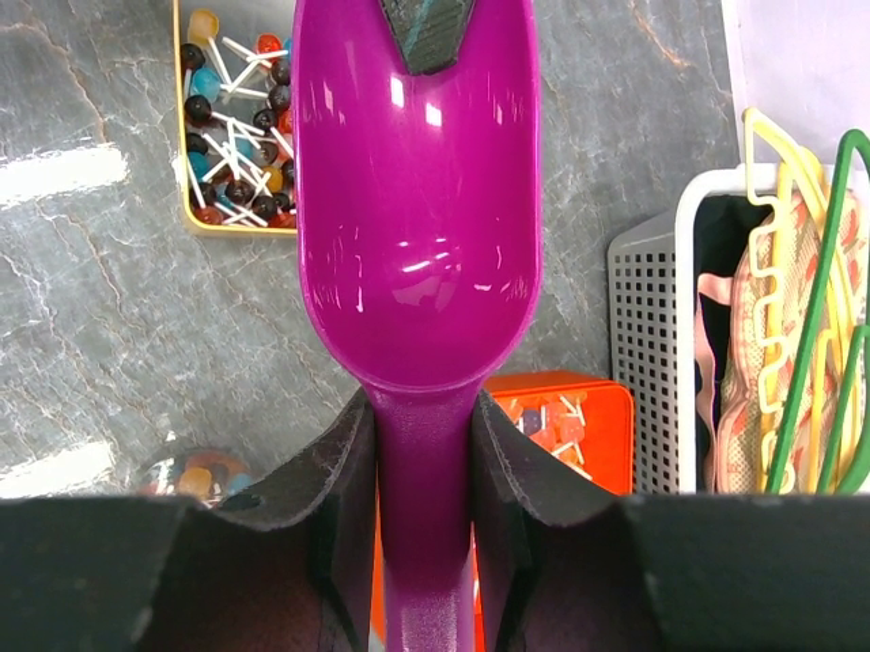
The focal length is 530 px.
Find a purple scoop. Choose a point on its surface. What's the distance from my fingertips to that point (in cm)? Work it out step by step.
Where the fingertips would meet: pixel (425, 401), depth ≈ 14.9 cm
Purple scoop: pixel (418, 179), depth ≈ 13.6 cm
Ahead = object depth − fingertip depth = 13.6 − 14.9 = -1.3 cm
Right of the fingertips ≈ -0.2 cm
Down from the fingertips ≈ -5.8 cm
Total distance = √(ahead² + right² + down²) = √((-1.3)² + (-0.2)² + (-5.8)²) = 5.9 cm
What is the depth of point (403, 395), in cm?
12.3
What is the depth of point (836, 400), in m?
0.408
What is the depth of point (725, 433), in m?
0.392
